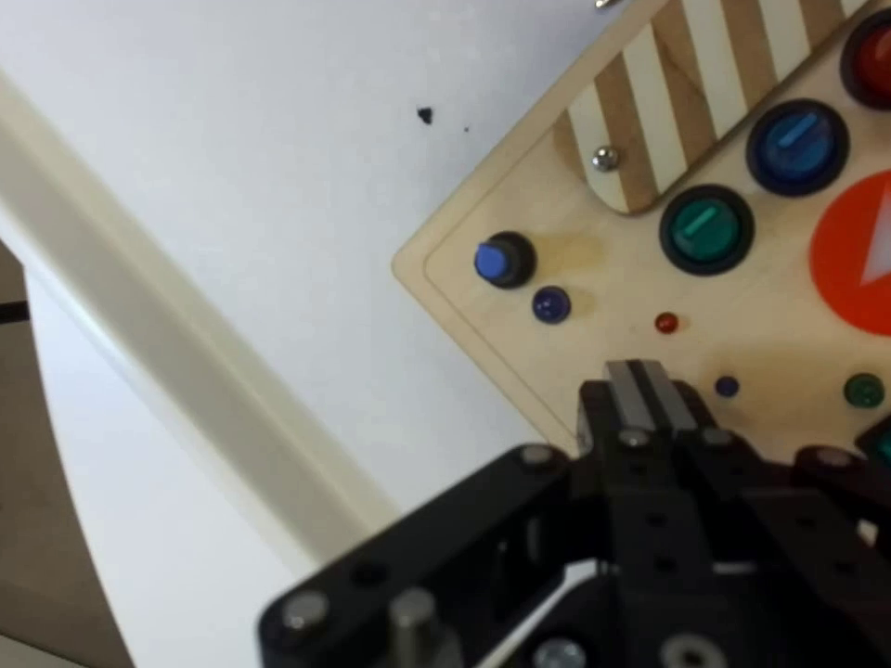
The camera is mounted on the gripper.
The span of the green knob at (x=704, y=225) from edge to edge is 1.6 centimeters.
